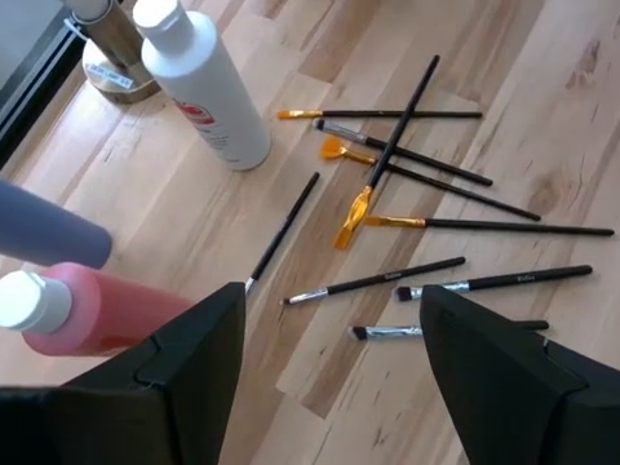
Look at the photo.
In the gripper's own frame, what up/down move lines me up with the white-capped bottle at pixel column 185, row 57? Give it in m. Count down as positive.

-0.07

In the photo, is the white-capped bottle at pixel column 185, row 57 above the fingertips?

Yes

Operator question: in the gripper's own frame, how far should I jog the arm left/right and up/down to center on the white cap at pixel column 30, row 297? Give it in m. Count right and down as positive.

-0.13, 0.04

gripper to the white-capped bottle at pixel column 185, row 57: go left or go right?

left

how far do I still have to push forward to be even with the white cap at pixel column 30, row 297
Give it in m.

0.07

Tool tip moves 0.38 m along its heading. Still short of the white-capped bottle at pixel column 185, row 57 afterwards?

No

